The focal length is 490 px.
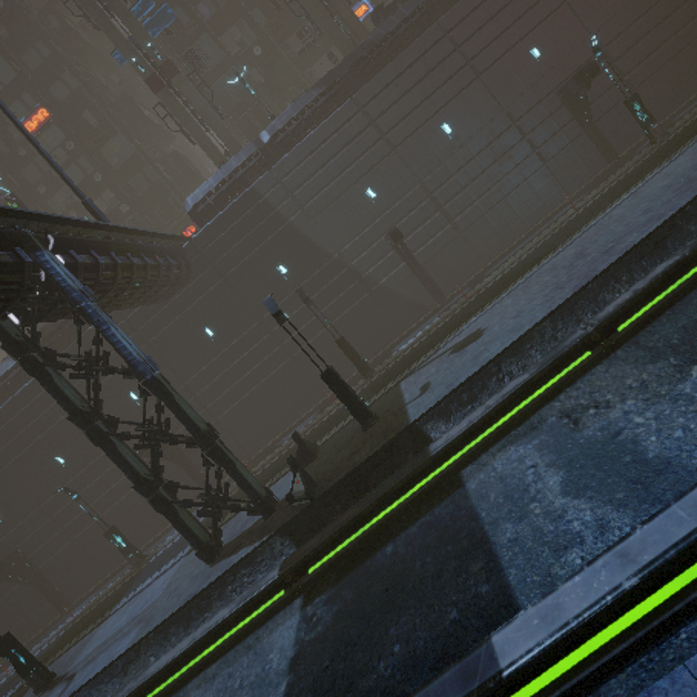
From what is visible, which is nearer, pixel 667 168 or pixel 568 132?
pixel 667 168

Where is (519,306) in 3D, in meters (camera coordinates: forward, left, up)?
(16.13, -5.73, 1.43)

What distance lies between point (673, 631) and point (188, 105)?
115 feet

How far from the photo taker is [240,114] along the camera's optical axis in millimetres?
35906

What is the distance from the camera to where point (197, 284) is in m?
28.5

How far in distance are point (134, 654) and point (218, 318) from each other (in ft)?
57.0

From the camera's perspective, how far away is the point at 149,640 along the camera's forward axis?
15640 mm

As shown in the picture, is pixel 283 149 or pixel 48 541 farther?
pixel 48 541

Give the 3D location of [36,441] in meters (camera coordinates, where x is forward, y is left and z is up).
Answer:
(30.45, 18.70, -5.51)

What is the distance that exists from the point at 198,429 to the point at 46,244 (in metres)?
7.89

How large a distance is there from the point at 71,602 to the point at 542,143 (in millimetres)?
39994

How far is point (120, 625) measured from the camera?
1886 centimetres

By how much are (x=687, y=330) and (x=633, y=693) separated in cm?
760

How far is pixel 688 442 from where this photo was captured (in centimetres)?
759

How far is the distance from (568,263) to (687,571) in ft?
40.5

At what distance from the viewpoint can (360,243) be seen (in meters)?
27.7

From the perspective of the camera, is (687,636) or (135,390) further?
(135,390)

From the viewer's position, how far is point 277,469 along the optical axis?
870 inches

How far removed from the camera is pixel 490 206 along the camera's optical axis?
2706cm

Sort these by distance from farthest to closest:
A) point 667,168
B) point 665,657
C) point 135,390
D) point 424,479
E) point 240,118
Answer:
point 240,118, point 135,390, point 667,168, point 424,479, point 665,657

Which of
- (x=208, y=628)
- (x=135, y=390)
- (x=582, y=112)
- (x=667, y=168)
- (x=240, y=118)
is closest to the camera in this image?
(x=208, y=628)

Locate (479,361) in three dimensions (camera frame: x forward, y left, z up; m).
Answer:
(14.39, -3.90, -0.36)

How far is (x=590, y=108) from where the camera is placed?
24.9m
